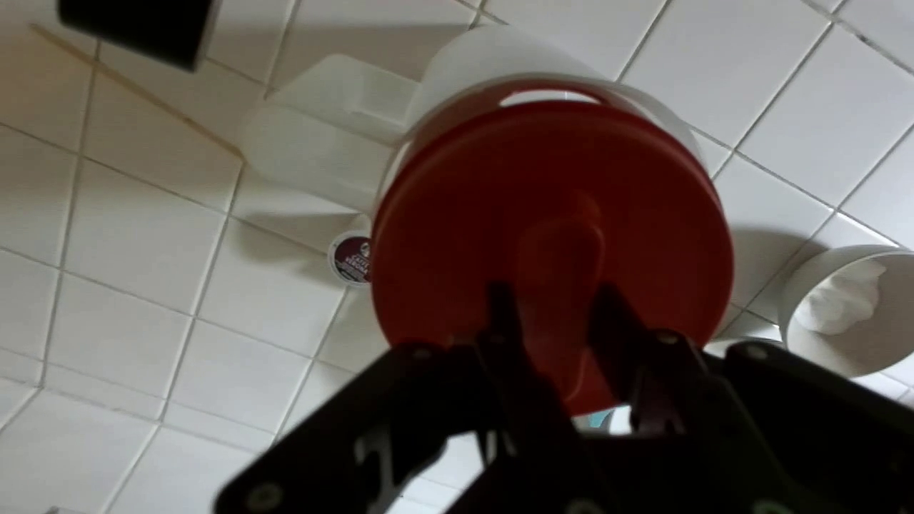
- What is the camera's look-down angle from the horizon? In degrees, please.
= 61
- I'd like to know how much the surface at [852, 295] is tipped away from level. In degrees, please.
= 6
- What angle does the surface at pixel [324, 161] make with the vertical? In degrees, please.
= 85
